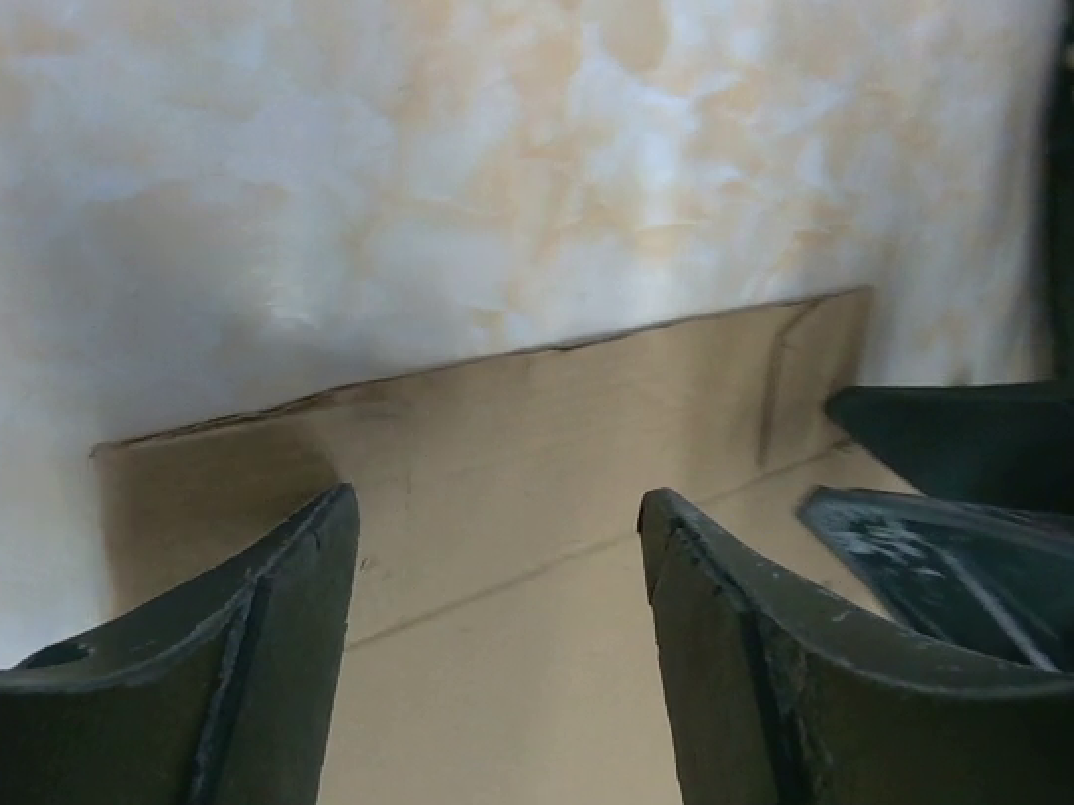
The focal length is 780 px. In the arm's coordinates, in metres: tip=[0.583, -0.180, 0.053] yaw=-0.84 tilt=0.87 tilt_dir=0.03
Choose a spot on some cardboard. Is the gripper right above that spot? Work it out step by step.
Cardboard: at (495, 467)
Spot straight below the gripper: (428, 469)
Error right in the picture ≈ 0.019 m
Error up in the picture ≈ -0.003 m
Picture right, in the arm's axes = (cos(yaw), sin(yaw)) = (cos(-0.84), sin(-0.84)) = (0.667, -0.745)
Picture up, in the arm's axes = (-sin(yaw), cos(yaw)) = (0.745, 0.667)
Move = error right × picture right + error up × picture up = 0.019 × (0.667, -0.745) + (-0.003) × (0.745, 0.667) = (0.010, -0.016) m
Goal = tip + move = (0.583, -0.180) + (0.010, -0.016) = (0.593, -0.196) m
Length of the move = √(0.010² + (-0.016)²) = 0.019 m
Lined up (within 0.02 m)? 0.019 < 0.02, so yes
